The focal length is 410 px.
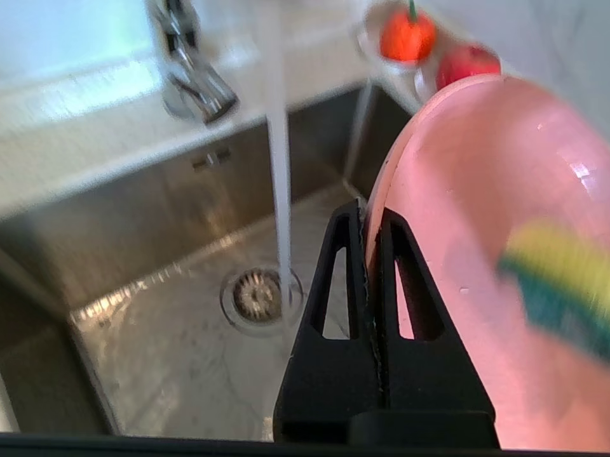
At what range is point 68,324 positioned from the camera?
23.08 inches

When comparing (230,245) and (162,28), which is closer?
(162,28)

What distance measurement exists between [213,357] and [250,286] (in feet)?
0.39

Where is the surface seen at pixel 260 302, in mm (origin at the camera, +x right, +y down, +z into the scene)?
(-67, 114, 635)

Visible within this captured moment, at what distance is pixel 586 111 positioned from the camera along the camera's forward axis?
477 mm

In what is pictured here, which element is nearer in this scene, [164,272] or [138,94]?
[138,94]

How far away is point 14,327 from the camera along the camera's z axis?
0.41 metres

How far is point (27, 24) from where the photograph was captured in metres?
0.40

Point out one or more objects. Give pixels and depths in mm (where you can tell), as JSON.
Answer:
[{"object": "drain strainer", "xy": [258, 294], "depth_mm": 641}, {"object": "sponge", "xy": [602, 292]}, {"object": "plate", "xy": [488, 184]}, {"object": "sink", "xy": [157, 362], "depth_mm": 573}]

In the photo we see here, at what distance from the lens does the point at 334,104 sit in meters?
0.58

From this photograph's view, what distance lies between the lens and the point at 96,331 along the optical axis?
58.6 centimetres

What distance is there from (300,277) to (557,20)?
477mm

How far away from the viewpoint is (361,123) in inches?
25.27

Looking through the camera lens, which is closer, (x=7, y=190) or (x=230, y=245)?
(x=7, y=190)

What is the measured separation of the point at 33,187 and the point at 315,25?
0.41 meters

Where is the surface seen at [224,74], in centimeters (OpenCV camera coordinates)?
(-10.3, -19.7, 53.8)

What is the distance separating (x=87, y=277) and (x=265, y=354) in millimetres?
259

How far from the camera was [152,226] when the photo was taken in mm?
550
